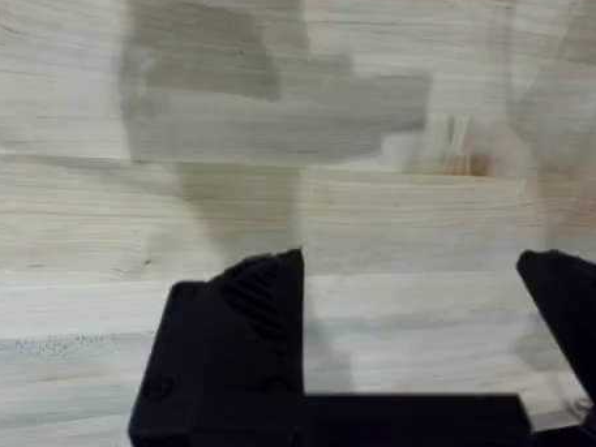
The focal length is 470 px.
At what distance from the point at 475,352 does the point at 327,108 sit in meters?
0.320

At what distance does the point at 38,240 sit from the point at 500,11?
0.328 meters

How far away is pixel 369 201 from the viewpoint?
354mm

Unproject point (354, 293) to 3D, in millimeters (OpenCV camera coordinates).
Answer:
(47, 59, 399)

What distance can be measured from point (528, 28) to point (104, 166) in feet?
0.945

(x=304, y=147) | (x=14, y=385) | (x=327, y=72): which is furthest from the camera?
(x=14, y=385)

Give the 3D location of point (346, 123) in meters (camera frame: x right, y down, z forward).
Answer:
(0.032, -0.067, 0.316)

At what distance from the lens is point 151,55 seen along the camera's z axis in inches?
10.41

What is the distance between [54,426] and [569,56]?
48.4 cm

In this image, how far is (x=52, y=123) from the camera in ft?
0.882

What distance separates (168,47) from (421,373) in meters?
0.386

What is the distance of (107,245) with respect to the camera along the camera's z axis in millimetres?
316

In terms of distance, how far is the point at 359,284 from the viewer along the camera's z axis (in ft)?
1.296

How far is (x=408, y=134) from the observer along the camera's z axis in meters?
0.333

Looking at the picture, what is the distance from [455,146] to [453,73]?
55 millimetres

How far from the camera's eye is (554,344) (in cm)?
51.2

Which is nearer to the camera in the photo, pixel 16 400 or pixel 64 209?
pixel 64 209

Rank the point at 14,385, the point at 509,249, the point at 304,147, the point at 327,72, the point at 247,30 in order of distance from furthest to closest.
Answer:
the point at 509,249
the point at 14,385
the point at 304,147
the point at 327,72
the point at 247,30

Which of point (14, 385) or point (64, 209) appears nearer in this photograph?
point (64, 209)

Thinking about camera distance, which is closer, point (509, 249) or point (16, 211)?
point (16, 211)

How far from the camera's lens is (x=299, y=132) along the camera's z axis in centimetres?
31.0

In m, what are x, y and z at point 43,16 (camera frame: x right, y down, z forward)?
(-0.128, -0.105, 0.242)

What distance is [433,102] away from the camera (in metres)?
0.325
